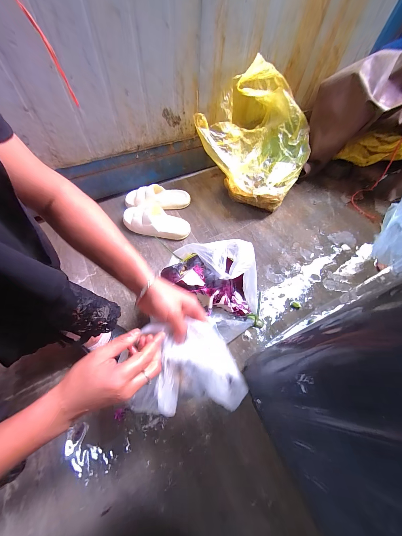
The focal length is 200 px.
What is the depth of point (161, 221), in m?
0.664
